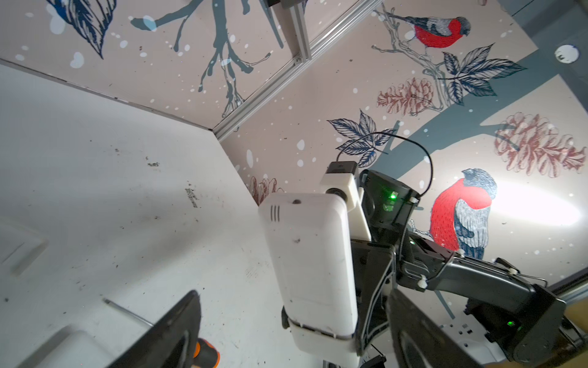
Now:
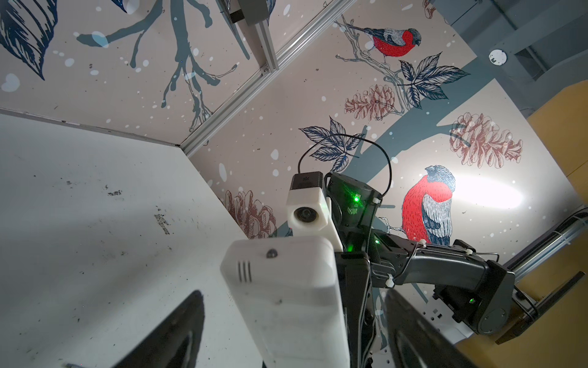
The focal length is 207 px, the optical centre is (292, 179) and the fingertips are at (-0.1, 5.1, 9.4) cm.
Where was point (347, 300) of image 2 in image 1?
[364, 281]
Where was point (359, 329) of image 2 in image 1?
[370, 306]
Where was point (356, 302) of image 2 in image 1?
[372, 283]
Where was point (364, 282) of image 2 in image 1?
[384, 268]
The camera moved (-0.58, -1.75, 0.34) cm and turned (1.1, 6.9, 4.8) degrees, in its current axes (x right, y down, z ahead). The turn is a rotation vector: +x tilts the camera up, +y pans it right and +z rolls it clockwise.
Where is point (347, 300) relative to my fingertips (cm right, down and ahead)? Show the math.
Same point in image 1: (364, 281)
Lens distortion: small
Without the rotation = (364, 281) rotated by (-1.1, -6.9, -4.8) degrees = (346, 277)
Disparity in y = 277 - 300 = -23 px
Pixels from centre = 277 - 179 = 98 px
Depth = (focal length * move down - pixels from centre * move ahead) / disparity = (207 * (-1.75) - 98 * 0.34) / (-23) = (-362.25 - 33.32) / (-23) = -395.57 / (-23) = 17.2 cm
Right of the camera ≈ 4.5 cm
Down from the camera ≈ 9.4 cm
Offset = (right, down, depth) - fingertips = (4.5, 9.4, 17.2) - (-0.1, 5.1, 9.4) = (4.6, 4.3, 7.8) cm
Would the fingertips close on that exact spot? no
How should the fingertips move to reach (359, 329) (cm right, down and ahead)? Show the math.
Same point in image 1: (370, 306)
Lens distortion: small
Without the rotation = (370, 306) rotated by (-1.1, -6.9, -4.8) degrees = (353, 301)
Disparity in y = 301 - 329 = -28 px
Pixels from centre = 301 - 179 = 122 px
Depth = (focal length * move down - pixels from centre * move ahead) / disparity = (207 * (-1.75) - 122 * 0.34) / (-28) = (-362.25 - 41.48) / (-28) = -403.73 / (-28) = 14.4 cm
Right of the camera ≈ 4.6 cm
Down from the camera ≈ 9.7 cm
Offset = (right, down, depth) - fingertips = (4.6, 9.7, 14.4) - (-0.1, 5.1, 9.4) = (4.7, 4.6, 5.0) cm
Would the fingertips close on that exact spot? no
